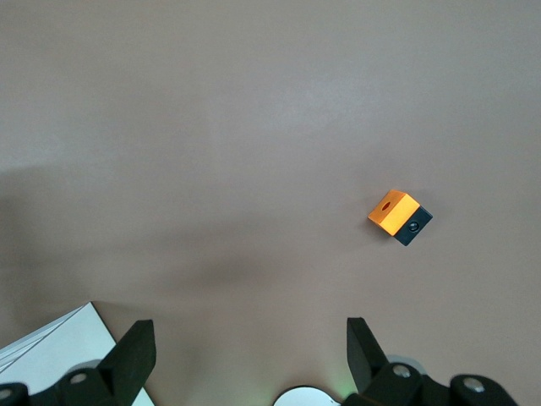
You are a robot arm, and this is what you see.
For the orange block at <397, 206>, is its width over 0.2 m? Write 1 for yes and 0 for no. 0
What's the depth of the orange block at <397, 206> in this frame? Estimated at 22.2 in.
